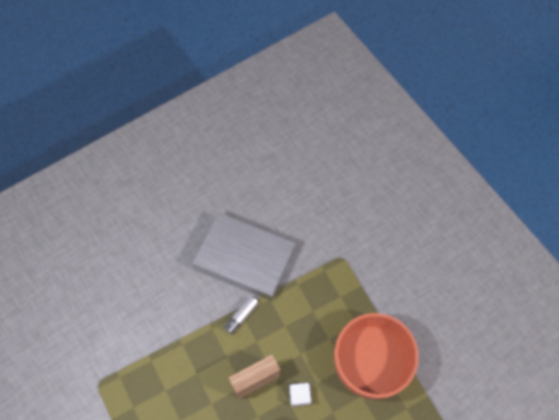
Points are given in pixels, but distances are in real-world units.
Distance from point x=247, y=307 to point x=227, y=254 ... 0.092 m
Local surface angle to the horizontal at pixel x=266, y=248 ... 0 deg
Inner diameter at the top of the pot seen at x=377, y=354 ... 0.119 m
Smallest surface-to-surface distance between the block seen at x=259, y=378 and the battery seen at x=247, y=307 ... 0.068 m
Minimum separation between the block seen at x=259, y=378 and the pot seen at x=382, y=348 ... 0.085 m
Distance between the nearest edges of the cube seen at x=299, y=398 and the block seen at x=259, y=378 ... 0.023 m
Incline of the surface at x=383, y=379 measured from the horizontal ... 0 deg
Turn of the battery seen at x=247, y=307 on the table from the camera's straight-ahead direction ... 37 deg
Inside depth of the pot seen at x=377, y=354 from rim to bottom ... 0.050 m
